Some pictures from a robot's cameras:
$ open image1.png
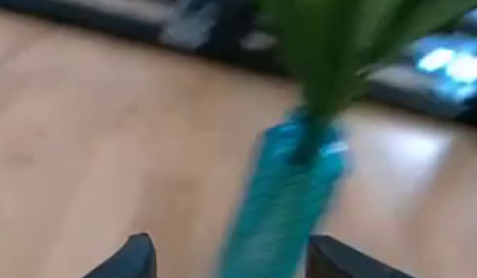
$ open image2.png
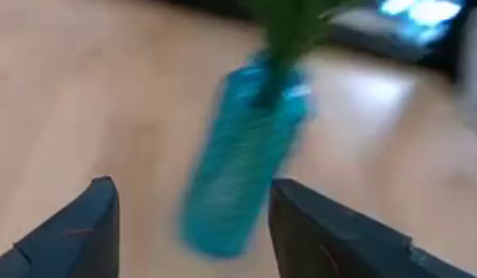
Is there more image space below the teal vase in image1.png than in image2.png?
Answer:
no
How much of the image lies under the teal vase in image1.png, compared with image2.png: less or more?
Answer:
less
